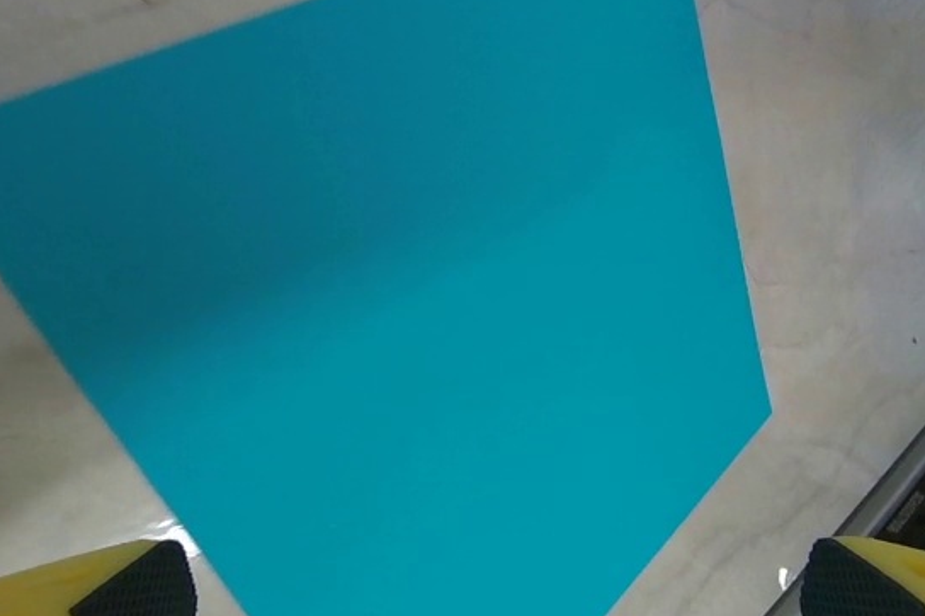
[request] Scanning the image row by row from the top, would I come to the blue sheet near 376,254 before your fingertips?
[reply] Yes.
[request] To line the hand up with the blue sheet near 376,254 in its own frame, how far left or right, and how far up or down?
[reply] The gripper should go 25 millimetres left and 23 millimetres up.
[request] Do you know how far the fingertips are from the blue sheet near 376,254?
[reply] It's 73 millimetres.
